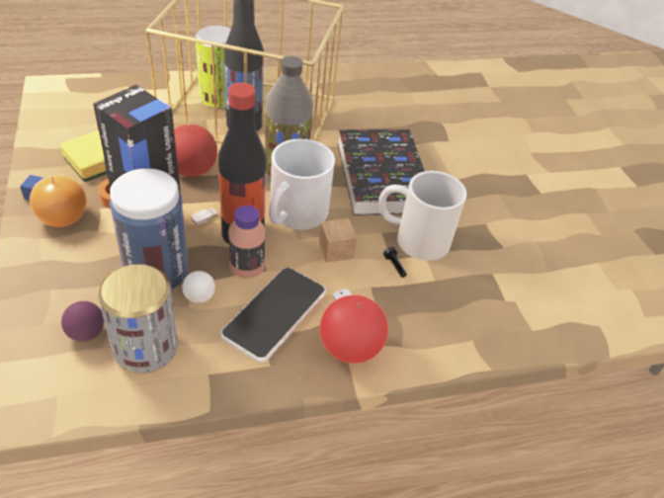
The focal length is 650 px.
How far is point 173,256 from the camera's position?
788 mm

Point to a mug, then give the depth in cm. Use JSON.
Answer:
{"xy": [296, 192], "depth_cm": 87.8}

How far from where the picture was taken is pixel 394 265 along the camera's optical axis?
0.882m

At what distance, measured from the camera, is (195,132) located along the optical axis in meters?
0.944

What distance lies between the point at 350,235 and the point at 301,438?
926mm

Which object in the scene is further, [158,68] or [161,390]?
[158,68]

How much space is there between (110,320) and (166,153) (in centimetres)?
23.2

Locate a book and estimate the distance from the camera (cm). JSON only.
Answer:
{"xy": [377, 167], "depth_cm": 99.9}

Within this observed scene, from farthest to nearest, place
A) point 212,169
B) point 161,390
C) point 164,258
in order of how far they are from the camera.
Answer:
point 212,169
point 164,258
point 161,390

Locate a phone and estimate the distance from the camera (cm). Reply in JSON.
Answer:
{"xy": [273, 314], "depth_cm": 80.8}

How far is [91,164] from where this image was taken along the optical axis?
94.3 centimetres

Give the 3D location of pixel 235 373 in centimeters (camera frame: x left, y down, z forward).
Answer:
(11.1, 14.4, 75.4)

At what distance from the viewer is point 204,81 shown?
1078 millimetres

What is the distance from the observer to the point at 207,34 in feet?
3.426

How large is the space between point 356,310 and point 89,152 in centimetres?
49.2

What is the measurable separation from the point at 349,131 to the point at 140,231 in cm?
43.5

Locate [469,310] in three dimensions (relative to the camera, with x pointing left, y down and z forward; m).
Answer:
(-0.180, 0.080, 0.852)

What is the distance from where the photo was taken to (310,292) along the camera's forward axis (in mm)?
838

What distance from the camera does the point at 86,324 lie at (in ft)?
2.413

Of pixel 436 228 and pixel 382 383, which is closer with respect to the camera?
pixel 382 383
